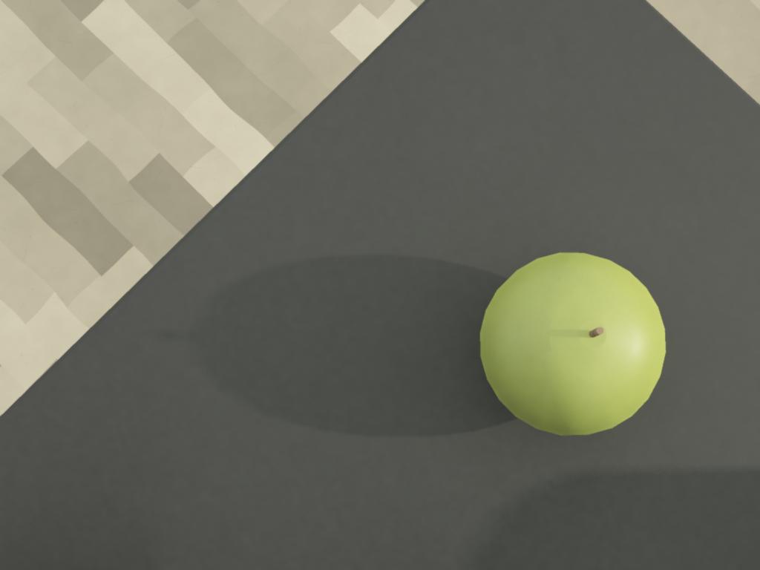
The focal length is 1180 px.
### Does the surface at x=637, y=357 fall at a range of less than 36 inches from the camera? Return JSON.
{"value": true}

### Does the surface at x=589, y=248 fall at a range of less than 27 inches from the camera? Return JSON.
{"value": true}

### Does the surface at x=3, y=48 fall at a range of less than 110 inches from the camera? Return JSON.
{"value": true}

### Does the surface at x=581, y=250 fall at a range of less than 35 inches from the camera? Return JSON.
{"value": true}

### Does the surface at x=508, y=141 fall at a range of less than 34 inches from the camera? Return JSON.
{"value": true}

